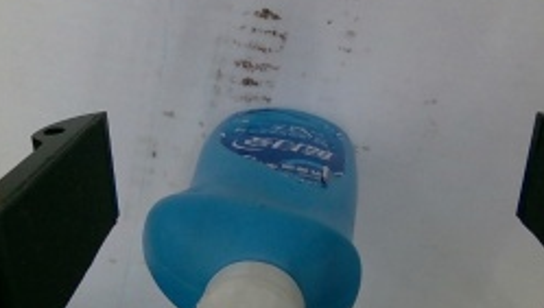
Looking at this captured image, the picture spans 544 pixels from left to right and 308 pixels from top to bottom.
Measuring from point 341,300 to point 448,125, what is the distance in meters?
0.181

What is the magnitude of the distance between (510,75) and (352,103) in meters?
0.099

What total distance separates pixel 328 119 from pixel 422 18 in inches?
3.41

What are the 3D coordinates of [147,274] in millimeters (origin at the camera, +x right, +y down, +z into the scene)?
(-95, 91, 367)

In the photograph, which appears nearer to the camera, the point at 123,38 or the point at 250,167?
the point at 250,167

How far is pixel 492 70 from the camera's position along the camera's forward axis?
0.964 feet

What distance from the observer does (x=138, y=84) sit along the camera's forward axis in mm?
323

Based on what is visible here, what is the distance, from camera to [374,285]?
0.348 metres

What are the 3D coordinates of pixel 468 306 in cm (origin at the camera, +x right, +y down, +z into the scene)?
(14.1, 10.9, 34.5)

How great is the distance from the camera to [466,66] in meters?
0.295

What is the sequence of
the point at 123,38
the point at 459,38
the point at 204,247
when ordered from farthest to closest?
1. the point at 123,38
2. the point at 459,38
3. the point at 204,247

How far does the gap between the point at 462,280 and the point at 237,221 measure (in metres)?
0.238

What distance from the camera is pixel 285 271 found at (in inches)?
6.03

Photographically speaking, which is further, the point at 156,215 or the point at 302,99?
the point at 302,99

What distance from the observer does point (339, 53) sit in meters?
0.302

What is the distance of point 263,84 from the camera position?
313mm

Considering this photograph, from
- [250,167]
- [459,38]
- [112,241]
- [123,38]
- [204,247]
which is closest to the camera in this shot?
[204,247]

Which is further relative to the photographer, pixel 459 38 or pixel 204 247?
pixel 459 38

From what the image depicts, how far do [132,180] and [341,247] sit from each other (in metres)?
0.220

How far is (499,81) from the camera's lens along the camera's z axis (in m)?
0.296

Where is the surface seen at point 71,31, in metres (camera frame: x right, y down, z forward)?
(-0.137, -0.083, 0.318)

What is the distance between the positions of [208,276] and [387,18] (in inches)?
8.05

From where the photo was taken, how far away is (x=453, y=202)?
0.323 metres
